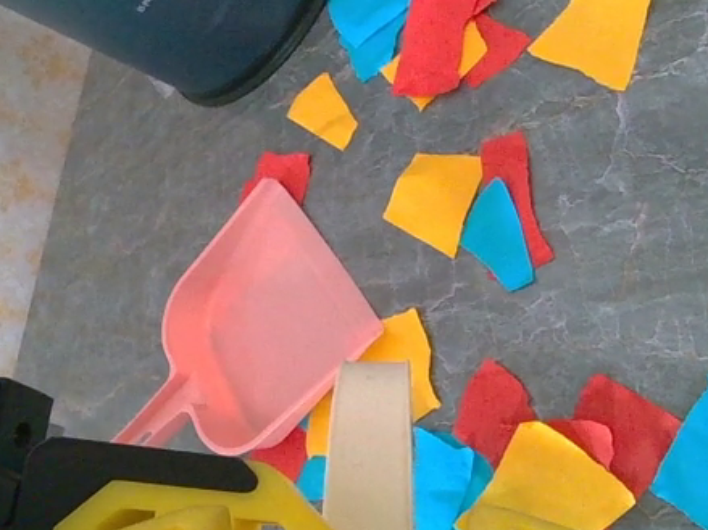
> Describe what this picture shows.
A pink dustpan lies on a grey, marble-patterned surface among scattered red, yellow and blue scraps, with part of a dark container at the top left.
> Please report the distance between the lens and the pink dustpan at x=263, y=327.
Roughly 395 millimetres
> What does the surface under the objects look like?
Grey with a marble-like pattern
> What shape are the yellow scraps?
Irregular, mostly four-sided
> Roughly how far is the pink dustpan at x=263, y=327 from the point at x=518, y=401 in the actual scene?
Roughly 180 millimetres
